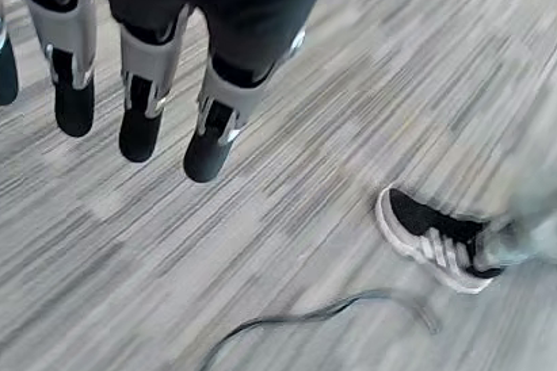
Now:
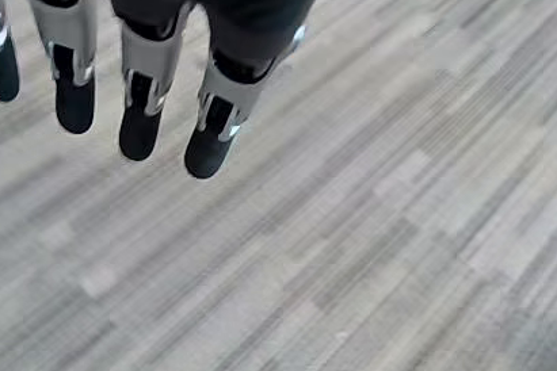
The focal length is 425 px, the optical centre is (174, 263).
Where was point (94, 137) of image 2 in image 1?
hidden
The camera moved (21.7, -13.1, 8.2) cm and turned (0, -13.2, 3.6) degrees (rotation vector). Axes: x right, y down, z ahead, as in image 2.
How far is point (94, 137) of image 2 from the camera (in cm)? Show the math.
Match in image 1: hidden, so can't triangulate
Estimated depth ~ 74.7 cm
